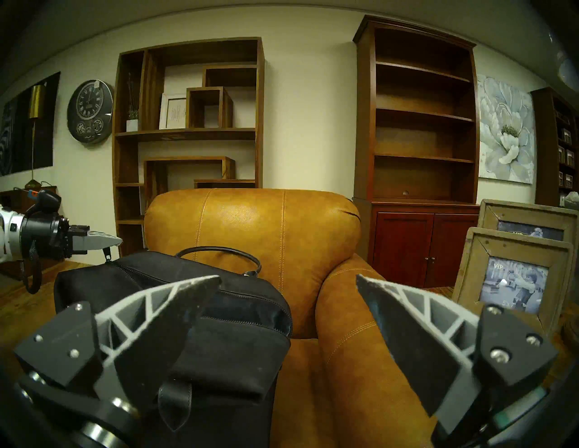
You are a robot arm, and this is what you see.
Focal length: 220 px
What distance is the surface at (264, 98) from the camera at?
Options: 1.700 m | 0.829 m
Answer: 1.700 m
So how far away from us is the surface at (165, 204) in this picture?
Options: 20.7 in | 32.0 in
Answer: 32.0 in
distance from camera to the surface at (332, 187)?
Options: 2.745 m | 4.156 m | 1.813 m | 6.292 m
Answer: 1.813 m
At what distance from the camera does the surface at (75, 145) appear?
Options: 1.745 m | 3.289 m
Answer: 1.745 m
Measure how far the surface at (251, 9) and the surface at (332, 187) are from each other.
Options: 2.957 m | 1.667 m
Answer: 1.667 m
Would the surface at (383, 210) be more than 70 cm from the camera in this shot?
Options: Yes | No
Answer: Yes
